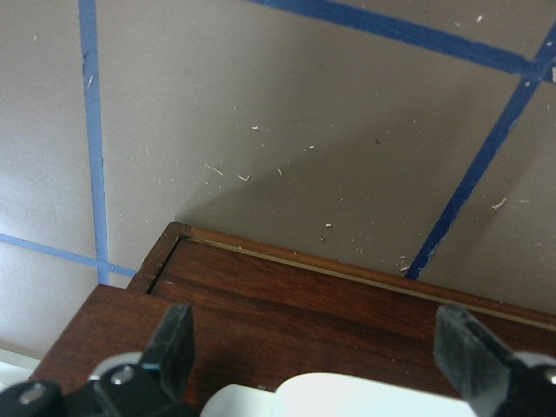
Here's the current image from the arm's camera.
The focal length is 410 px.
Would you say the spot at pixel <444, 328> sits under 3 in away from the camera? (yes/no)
no
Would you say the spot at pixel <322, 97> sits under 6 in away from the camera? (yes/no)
no
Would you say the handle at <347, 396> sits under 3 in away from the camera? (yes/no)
no
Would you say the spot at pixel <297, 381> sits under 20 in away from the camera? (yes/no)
yes
